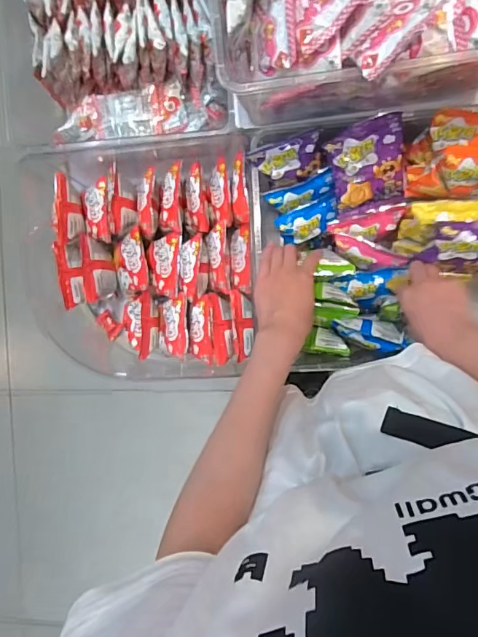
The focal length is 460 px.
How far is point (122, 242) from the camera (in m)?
0.620
